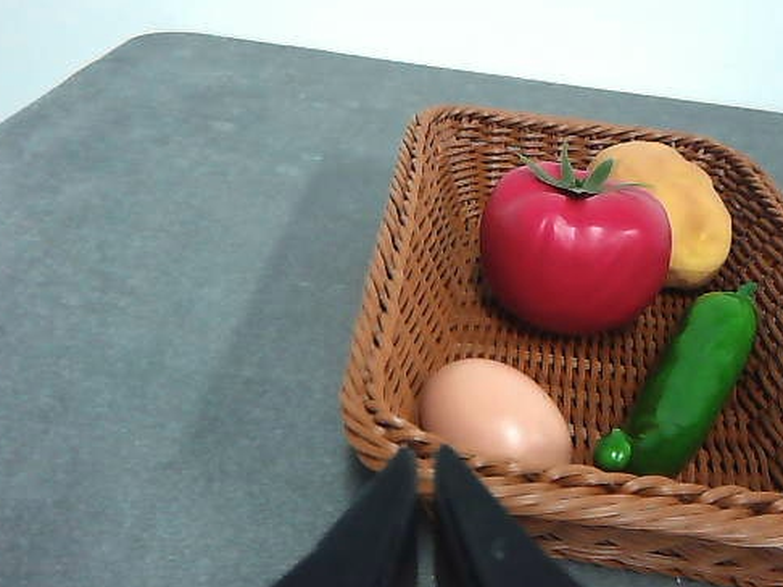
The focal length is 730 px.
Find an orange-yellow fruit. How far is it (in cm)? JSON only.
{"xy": [688, 203], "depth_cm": 35.8}
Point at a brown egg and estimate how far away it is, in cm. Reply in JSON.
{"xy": [495, 415], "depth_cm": 24.2}
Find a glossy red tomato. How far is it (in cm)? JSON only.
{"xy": [575, 245], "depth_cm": 30.2}
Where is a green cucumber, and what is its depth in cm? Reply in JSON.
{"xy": [688, 383], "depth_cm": 28.3}
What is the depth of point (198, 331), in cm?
33.4
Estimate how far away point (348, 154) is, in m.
0.522
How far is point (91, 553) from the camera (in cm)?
23.4
